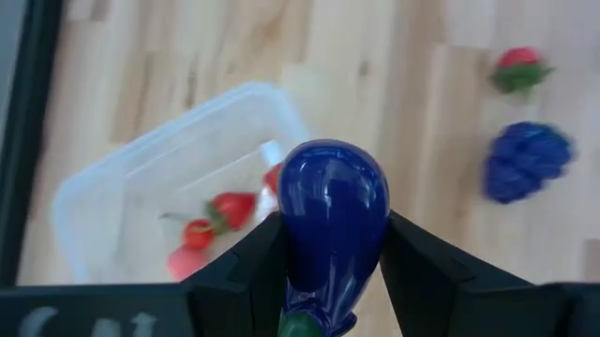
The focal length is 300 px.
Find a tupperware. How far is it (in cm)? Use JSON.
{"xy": [169, 187], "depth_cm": 28.1}
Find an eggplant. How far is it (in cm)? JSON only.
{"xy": [334, 211], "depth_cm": 8.7}
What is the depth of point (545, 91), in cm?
25.0
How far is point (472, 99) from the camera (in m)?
0.257
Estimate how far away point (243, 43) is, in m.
0.282
